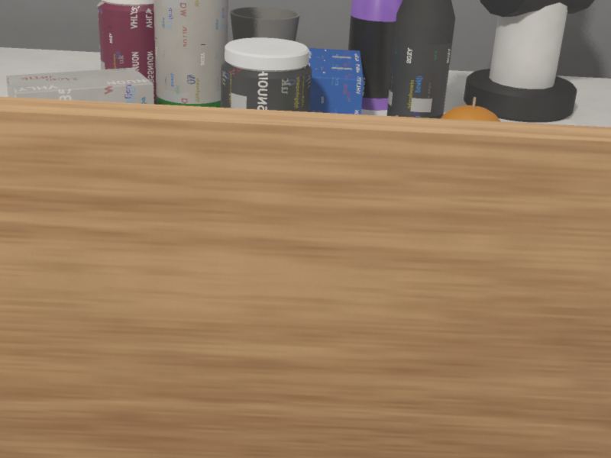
**Question:** Which is closest to the camera between the spot at <111, 51> and the spot at <154, 440>?
**Answer:** I'd say the spot at <154, 440>.

**Question:** Which is closest to the camera between the spot at <312, 111> and the spot at <554, 385>?
**Answer:** I'd say the spot at <554, 385>.

**Question:** Which is closest to the camera between the spot at <497, 188> and the spot at <609, 456>?
**Answer:** I'd say the spot at <497, 188>.

**Question:** Report the point-to-point distance between the spot at <554, 385> and the spot at <154, 440>. Report lengths in cm.
**Answer:** Straight line: 18.6 cm.

**Question:** how about the spot at <50, 143>, is it farther than 10 cm from the camera
**Answer:** Yes.

